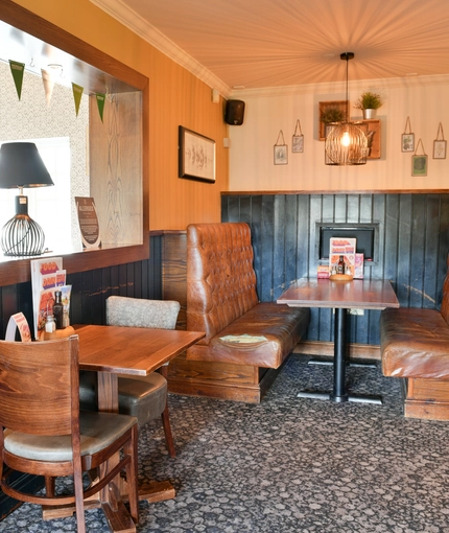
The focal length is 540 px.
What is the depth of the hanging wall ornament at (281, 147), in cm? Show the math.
Opposite edges: (280, 130), (280, 165)
Real size ~ 38.2 cm
Size in pixels = 165 - 130 = 35 px
Distance = focal length * real size / size in pixels = 540 * 38.2 / 35 = 589.4 cm
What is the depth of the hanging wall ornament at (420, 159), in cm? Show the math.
Opposite edges: (419, 138), (419, 176)
Real size ~ 39.0 cm
Size in pixels = 176 - 138 = 38 px
Distance = focal length * real size / size in pixels = 540 * 39.0 / 38 = 554.2 cm
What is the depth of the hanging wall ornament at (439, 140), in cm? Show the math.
Opposite edges: (440, 122), (439, 159)
Real size ~ 37.1 cm
Size in pixels = sqrt((440 - 439)**2 + (159 - 122)**2) = 37 px
Distance = focal length * real size / size in pixels = 540 * 37.1 / 37 = 541.5 cm
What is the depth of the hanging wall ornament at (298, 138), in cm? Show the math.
Opposite edges: (297, 119), (297, 153)
Real size ~ 36.3 cm
Size in pixels = 153 - 119 = 34 px
Distance = focal length * real size / size in pixels = 540 * 36.3 / 34 = 576.5 cm
